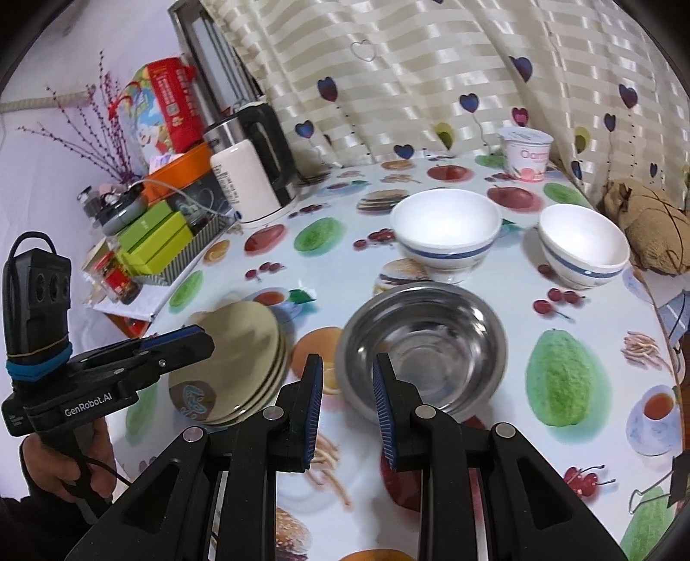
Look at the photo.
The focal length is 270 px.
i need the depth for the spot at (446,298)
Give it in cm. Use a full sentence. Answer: In this image, the depth of the spot at (446,298) is roughly 21 cm.
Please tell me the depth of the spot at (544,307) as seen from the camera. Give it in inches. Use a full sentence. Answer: In this image, the depth of the spot at (544,307) is roughly 8 in.
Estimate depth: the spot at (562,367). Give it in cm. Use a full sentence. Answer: Seen from the camera, the spot at (562,367) lies at a depth of 16 cm.
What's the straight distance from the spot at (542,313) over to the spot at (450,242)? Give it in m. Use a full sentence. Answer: The vector from the spot at (542,313) to the spot at (450,242) has a length of 0.12 m.
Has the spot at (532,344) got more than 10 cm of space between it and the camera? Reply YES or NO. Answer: YES
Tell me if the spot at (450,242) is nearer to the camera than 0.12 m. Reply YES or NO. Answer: NO
